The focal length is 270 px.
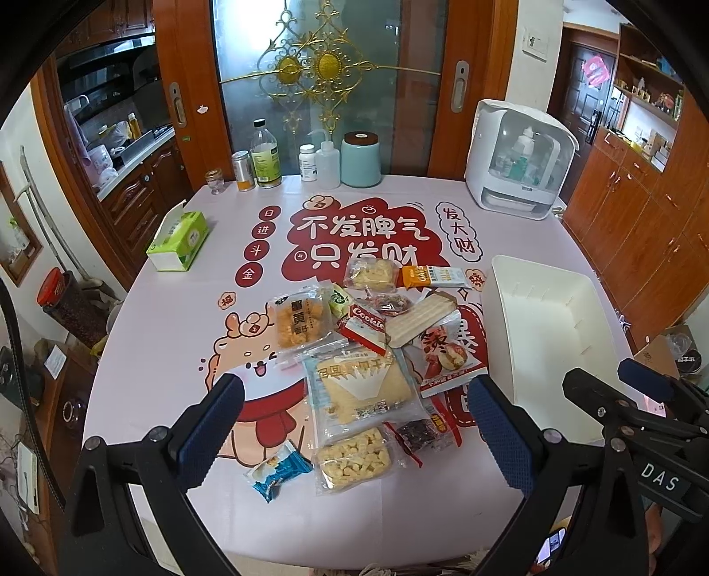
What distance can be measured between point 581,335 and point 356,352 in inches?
17.45

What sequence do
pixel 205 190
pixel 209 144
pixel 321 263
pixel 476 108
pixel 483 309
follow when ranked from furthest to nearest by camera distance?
pixel 205 190 > pixel 209 144 > pixel 476 108 > pixel 321 263 > pixel 483 309

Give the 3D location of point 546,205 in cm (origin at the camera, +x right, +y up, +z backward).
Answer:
(53.9, 26.4, -58.5)

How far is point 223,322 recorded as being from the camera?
1.401 feet

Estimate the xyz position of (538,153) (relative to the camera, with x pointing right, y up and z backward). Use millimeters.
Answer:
(476, 376, -500)

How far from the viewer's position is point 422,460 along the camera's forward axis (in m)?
0.302

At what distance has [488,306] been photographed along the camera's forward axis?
41.5 centimetres

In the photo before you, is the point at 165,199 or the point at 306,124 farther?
the point at 165,199

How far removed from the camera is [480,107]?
50.4 cm

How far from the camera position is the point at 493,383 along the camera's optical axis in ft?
0.318

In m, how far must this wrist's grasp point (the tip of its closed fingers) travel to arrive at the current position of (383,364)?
0.239

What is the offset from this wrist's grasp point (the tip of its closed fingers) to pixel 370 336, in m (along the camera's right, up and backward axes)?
(0.024, -0.015, -0.235)

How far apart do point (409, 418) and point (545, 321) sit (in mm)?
334

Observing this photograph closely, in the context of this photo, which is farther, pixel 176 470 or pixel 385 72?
pixel 385 72

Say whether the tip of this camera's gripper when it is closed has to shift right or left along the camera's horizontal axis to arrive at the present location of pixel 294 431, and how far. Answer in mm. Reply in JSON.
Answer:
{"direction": "left", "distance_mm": 77}

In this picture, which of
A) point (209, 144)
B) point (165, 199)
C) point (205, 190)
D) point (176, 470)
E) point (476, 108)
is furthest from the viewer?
point (165, 199)

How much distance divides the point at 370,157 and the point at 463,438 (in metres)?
0.632

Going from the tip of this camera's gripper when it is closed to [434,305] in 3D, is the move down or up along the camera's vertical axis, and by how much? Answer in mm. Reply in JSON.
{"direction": "up", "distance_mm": 28}

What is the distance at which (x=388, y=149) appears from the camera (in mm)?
730

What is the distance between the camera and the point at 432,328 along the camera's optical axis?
37.8cm

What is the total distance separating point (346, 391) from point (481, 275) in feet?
1.155

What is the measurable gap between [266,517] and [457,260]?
55.2 cm

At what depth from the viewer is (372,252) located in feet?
1.741

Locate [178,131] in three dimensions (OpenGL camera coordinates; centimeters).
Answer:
(-54.7, 53.1, -60.5)

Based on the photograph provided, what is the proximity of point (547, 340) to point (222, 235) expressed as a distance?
0.718 meters

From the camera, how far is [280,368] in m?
0.382

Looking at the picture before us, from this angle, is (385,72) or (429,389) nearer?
(429,389)
